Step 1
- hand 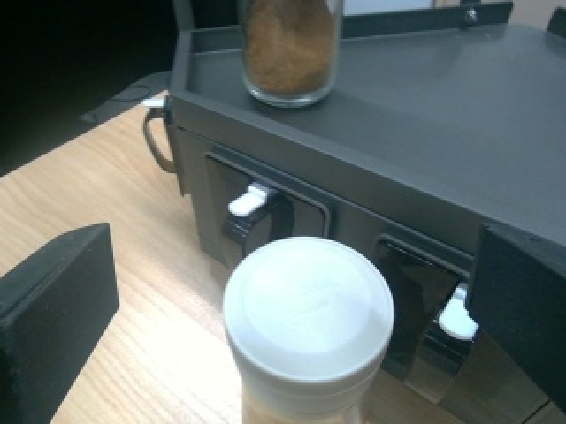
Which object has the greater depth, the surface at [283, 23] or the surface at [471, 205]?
the surface at [283, 23]
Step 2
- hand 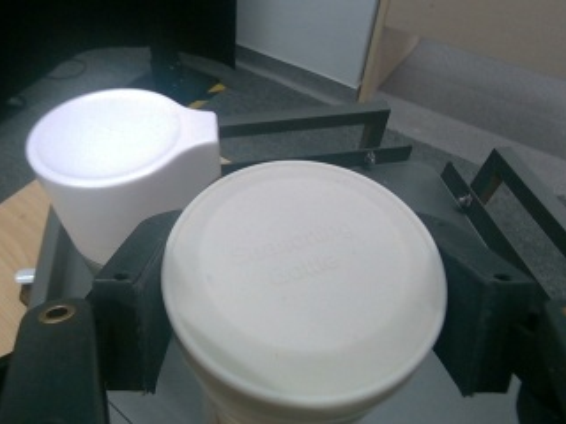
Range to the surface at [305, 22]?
~159.1cm
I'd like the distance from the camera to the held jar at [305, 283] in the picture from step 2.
~8.1cm
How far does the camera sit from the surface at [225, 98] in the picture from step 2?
~175.8cm
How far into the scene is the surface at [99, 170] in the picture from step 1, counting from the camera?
~48.9cm
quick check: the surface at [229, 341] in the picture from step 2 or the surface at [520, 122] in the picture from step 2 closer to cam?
the surface at [229, 341] in the picture from step 2
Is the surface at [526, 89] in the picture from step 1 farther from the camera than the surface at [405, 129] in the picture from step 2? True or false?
false
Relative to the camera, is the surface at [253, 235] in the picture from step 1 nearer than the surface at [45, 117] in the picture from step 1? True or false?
true
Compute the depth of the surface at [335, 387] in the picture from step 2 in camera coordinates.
~6.7cm
